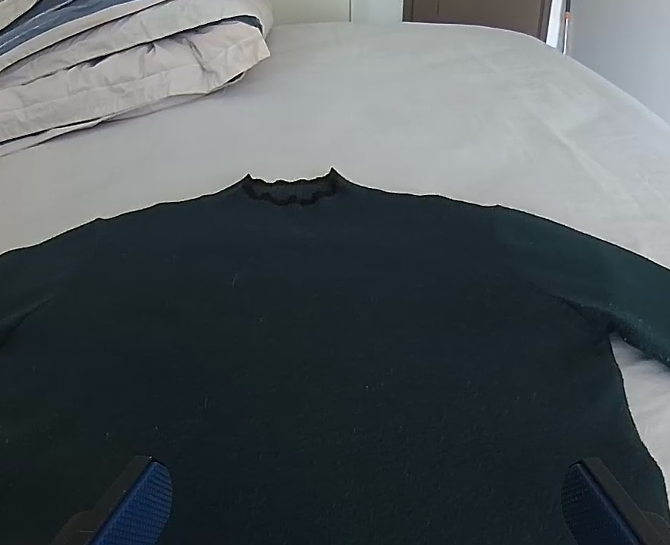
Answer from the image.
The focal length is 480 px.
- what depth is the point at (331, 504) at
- 23 cm
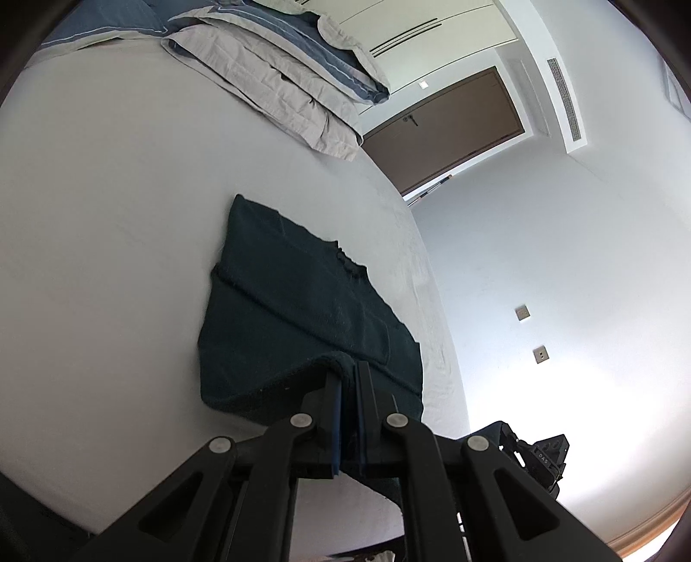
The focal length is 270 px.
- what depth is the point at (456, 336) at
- 173 cm
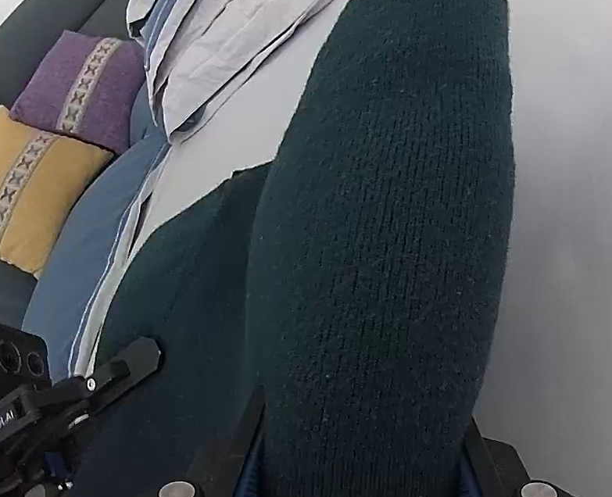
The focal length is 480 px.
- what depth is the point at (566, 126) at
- 23 cm
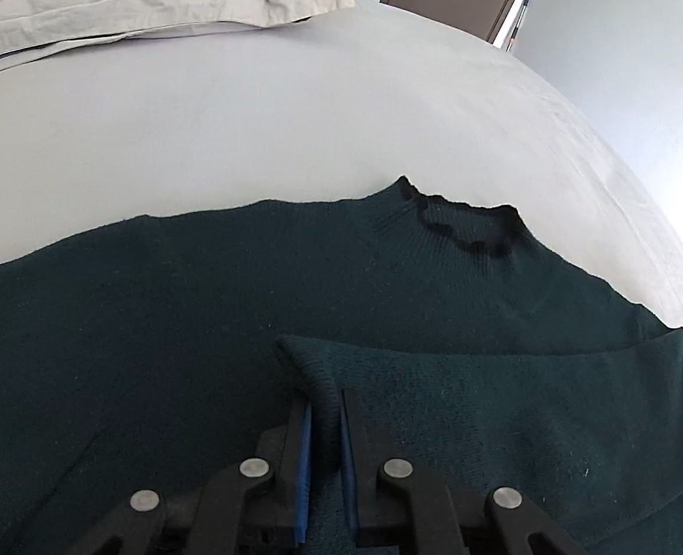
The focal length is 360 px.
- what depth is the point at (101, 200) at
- 17 cm
